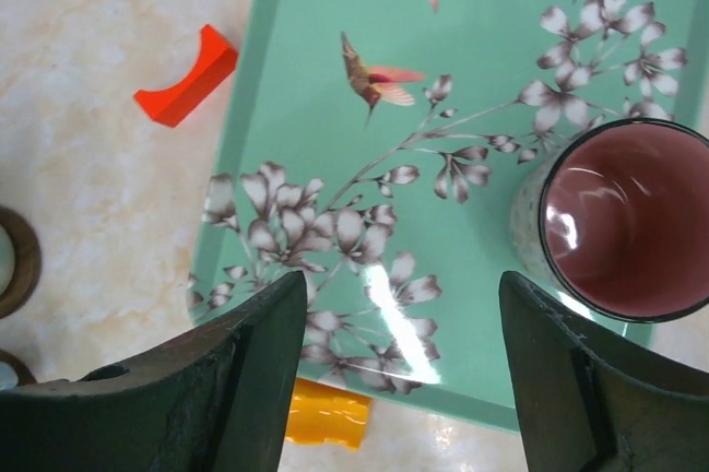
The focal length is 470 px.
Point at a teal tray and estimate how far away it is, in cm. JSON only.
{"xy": [477, 57], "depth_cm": 32.6}
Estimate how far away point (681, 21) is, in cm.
31.3
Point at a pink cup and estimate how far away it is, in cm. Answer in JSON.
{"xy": [643, 222], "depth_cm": 28.4}
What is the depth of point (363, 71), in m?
0.334
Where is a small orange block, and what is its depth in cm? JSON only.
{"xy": [325, 412], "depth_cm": 31.1}
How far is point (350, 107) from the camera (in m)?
0.334
